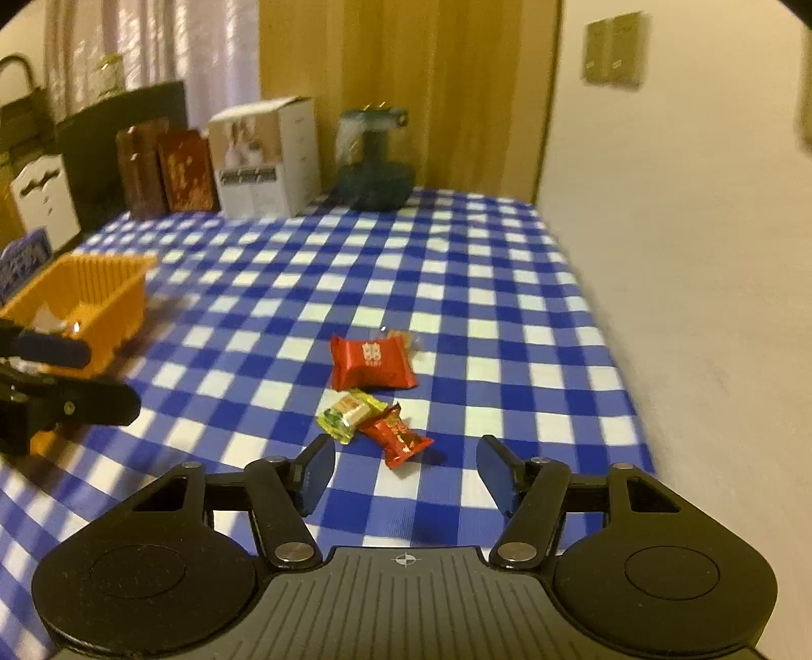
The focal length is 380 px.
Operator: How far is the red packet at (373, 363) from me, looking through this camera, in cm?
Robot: 28.5 centimeters
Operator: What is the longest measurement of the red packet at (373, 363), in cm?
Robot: 6.0 centimeters
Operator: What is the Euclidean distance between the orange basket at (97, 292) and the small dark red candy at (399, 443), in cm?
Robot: 44.4 centimeters
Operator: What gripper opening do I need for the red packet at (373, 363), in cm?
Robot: 3.7 centimeters
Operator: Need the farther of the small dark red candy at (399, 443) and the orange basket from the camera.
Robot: The orange basket
